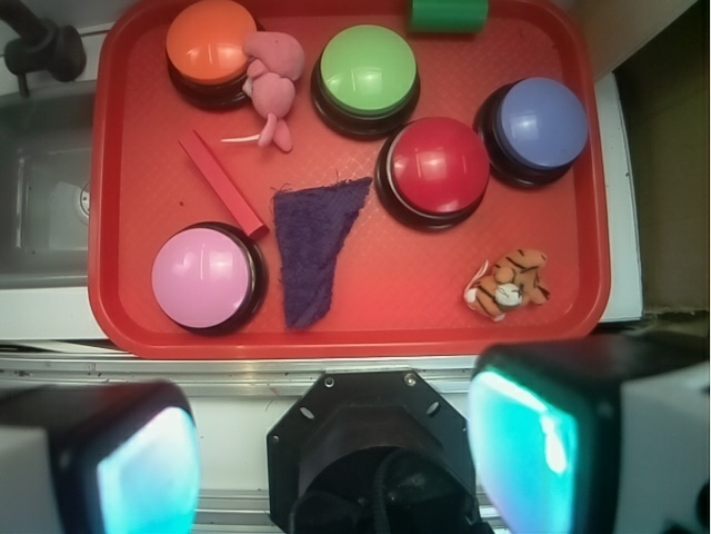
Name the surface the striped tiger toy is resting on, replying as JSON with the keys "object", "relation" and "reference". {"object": "striped tiger toy", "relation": "on", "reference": "red tray"}
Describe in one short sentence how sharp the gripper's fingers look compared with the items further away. The gripper's fingers are blurry, while the items further away are much sharper.
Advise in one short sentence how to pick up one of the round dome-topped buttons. Grip it by the sides of its black base so the coloured top isn't pressed.
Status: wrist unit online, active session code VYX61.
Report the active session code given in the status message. VYX61
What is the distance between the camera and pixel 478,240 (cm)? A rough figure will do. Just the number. 29
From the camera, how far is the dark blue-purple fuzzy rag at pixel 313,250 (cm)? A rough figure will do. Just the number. 27
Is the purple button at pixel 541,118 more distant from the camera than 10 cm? Yes
